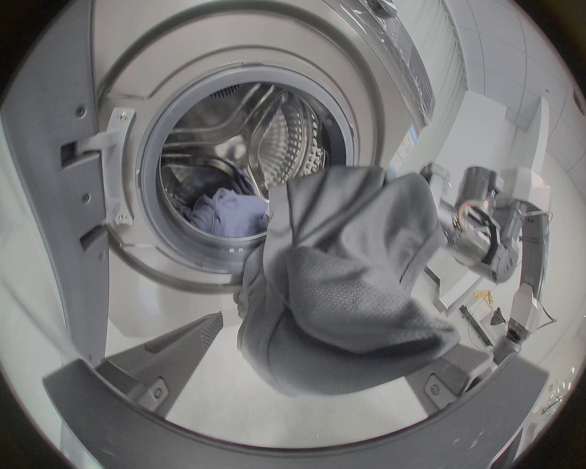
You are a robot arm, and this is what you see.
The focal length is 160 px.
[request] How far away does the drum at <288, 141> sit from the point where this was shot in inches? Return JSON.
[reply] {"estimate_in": 18.9}
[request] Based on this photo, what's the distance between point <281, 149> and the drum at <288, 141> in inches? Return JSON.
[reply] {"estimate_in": 1.4}
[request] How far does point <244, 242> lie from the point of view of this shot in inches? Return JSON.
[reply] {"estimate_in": 13.0}
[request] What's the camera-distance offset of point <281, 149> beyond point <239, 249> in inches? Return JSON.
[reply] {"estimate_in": 6.7}
